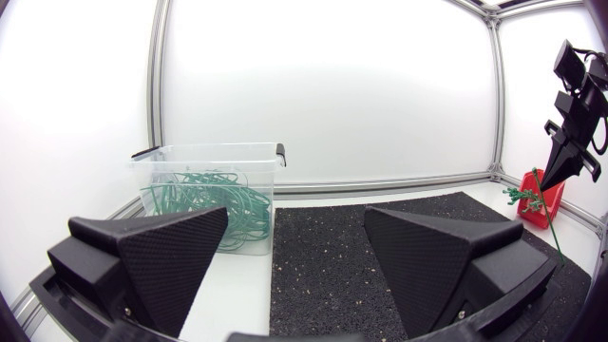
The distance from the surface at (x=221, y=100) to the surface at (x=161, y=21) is 34.5 cm.
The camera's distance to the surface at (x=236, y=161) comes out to 29.5 cm.
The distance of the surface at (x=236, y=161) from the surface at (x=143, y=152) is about 23.0 cm.
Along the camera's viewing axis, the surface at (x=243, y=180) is 30.4 cm out.
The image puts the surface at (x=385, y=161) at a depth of 65.6 cm.
